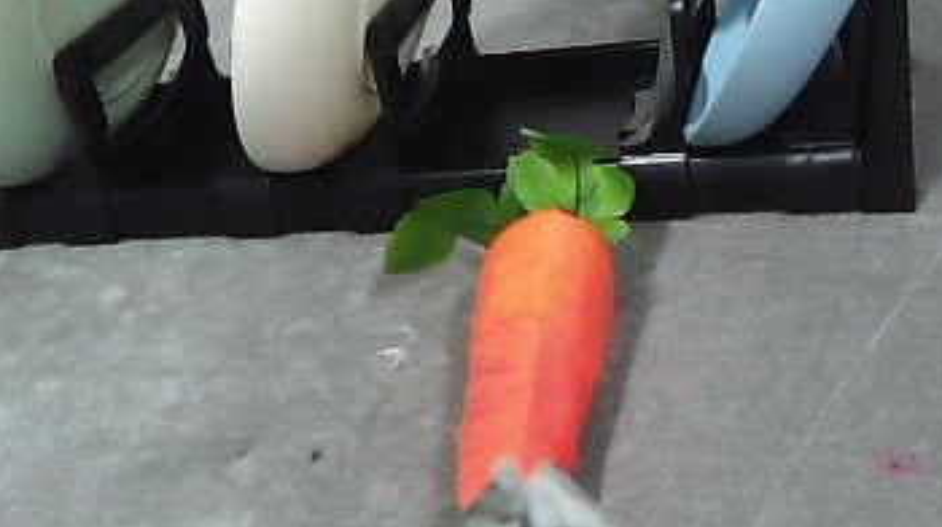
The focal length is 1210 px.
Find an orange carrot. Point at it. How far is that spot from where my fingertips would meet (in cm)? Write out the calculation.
Where the fingertips would meet: at (526, 504), depth: about 13.4 cm
Orange carrot: at (545, 289), depth: about 33.6 cm
Ahead = object depth - fingertip depth = 33.6 - 13.4 = 20.2 cm
Right of the fingertips: about 0.5 cm
Down from the fingertips: about -2.1 cm
Distance = sqrt(ahead^2 + right^2 + down^2) = sqrt(20.2^2 + 0.5^2 + (-2.1)^2) = 20.3 cm
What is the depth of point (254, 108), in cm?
40.3
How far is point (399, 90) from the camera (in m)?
0.460
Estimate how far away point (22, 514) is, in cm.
35.0
